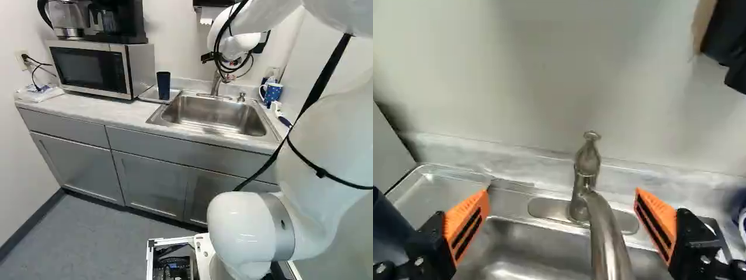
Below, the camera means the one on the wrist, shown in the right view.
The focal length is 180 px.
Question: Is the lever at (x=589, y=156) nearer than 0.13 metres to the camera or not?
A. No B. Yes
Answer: A.

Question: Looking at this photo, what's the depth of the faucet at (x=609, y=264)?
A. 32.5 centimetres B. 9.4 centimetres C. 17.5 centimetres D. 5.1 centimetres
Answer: C.

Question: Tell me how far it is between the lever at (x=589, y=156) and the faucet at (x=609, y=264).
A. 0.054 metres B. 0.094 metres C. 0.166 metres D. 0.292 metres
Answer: C.

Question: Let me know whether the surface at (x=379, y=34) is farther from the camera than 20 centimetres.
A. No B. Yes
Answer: B.

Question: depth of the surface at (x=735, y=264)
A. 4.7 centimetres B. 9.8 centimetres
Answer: B.

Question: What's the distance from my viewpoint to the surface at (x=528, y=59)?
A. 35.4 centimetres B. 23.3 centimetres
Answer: A.

